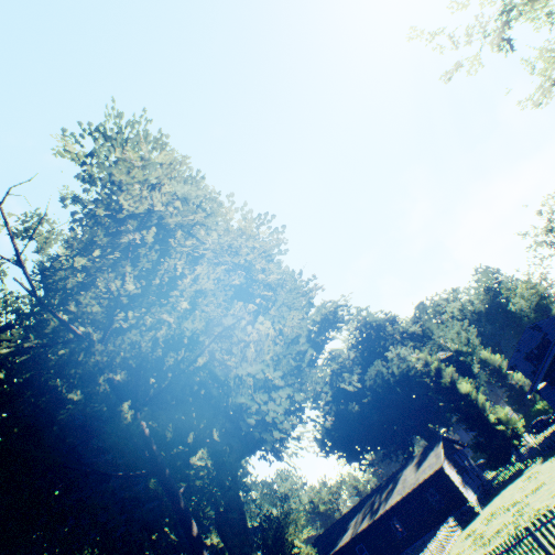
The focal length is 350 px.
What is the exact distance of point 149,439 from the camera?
1247cm

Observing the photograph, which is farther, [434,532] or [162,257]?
[434,532]

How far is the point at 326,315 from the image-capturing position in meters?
40.5

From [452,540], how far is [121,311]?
32.9 m

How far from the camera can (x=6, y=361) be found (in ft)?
34.1

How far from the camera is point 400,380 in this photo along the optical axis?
51.6 meters

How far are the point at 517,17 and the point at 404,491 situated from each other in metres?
39.7

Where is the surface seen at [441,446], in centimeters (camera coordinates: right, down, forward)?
(1684, 1727, 3792)

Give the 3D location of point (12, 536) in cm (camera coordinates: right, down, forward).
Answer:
(-1024, 994, 1406)

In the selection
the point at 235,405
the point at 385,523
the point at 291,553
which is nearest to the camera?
the point at 235,405

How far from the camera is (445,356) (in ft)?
186

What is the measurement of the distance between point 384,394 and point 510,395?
39.8 m

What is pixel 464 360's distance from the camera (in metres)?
58.8

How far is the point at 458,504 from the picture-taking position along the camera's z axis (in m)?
34.4

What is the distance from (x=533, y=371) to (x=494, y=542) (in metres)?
31.6

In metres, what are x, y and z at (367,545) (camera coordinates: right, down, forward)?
(9.21, 27.47, 38.38)

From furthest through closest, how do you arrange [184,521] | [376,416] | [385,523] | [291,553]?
[376,416] → [385,523] → [291,553] → [184,521]

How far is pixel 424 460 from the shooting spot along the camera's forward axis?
38.4m

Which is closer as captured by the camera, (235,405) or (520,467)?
(235,405)

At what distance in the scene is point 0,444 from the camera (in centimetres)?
1245

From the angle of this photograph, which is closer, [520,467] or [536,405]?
[520,467]

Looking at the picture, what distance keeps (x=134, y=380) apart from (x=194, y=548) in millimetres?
5633

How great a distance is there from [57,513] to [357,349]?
51326mm
